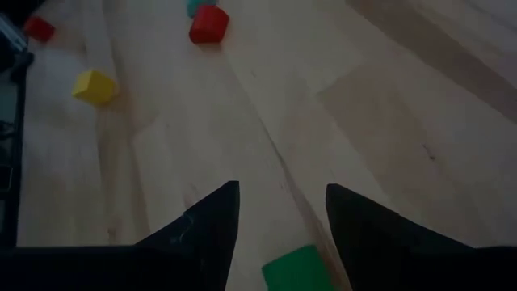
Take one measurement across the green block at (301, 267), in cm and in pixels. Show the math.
Real size ≈ 4.0 cm
Opposite edges: (262, 267), (326, 267)
Apparent size = 326 - 262 = 64 px
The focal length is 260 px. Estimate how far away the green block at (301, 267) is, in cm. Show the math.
Distance = focal length × real size / apparent size = 260 × 4.0 / 64 = 16.2 cm
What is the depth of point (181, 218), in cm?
7.2
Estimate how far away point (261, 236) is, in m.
0.186
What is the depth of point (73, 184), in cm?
30.1
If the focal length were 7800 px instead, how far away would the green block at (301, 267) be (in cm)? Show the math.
Distance = focal length × real size / apparent size = 7800 × 4.0 / 64 = 487.5 cm
